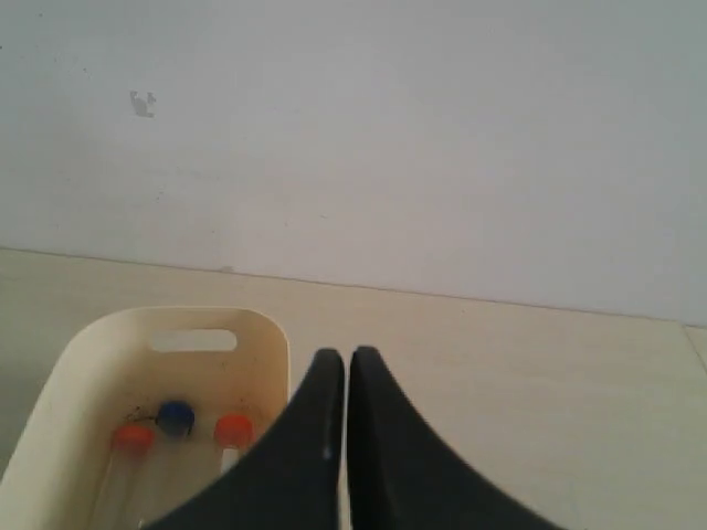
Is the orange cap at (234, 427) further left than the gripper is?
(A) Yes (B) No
(A)

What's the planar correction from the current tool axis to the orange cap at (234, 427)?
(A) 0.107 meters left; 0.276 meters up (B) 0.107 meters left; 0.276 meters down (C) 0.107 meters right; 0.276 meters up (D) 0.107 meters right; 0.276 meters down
(B)

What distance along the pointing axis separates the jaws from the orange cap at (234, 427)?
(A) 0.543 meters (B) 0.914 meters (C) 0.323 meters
(C)

